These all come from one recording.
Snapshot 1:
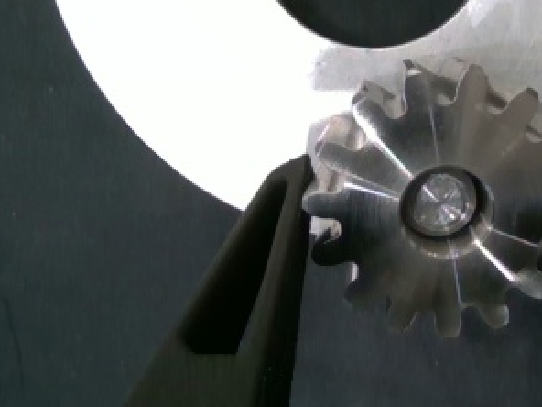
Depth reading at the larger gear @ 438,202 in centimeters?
9.9
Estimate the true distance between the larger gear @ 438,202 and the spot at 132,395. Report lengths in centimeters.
5.6
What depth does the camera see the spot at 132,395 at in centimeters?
7.6
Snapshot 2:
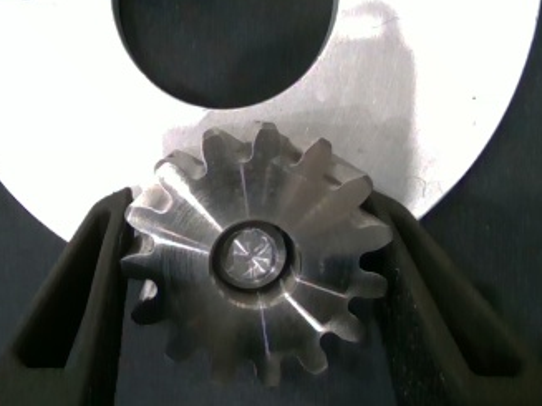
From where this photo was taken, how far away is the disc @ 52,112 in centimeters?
12.3
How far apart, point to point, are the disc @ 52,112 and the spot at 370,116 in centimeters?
7.4
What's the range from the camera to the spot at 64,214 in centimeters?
12.7
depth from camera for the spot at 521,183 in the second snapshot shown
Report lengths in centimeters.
14.2
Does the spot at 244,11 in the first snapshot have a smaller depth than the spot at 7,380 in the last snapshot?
No.
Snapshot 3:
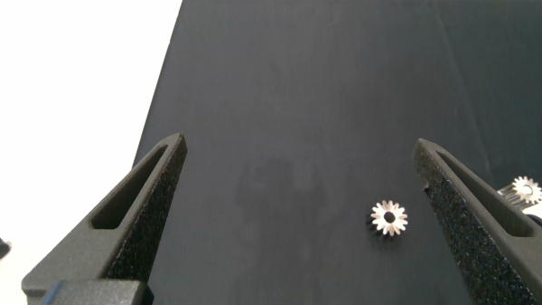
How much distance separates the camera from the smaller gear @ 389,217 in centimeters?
42.7
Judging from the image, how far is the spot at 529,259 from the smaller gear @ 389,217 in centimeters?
38.2
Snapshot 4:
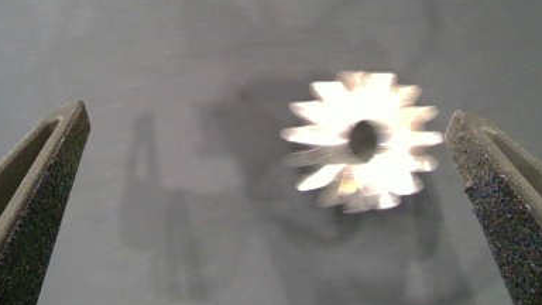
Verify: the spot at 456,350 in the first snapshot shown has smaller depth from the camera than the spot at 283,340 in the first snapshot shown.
No.
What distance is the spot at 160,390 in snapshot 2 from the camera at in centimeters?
14.4
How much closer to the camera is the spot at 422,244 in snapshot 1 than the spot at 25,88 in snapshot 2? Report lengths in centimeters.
2.1
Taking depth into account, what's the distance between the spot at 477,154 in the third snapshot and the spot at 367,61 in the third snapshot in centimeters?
25.7
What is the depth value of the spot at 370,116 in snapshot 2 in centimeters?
12.9
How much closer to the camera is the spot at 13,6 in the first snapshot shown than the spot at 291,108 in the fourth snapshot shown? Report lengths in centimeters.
4.7
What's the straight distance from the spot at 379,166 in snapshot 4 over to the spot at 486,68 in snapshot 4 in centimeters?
6.0
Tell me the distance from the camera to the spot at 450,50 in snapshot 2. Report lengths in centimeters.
12.9
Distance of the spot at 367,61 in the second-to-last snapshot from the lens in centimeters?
57.8
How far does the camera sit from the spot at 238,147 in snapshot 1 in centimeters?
13.8
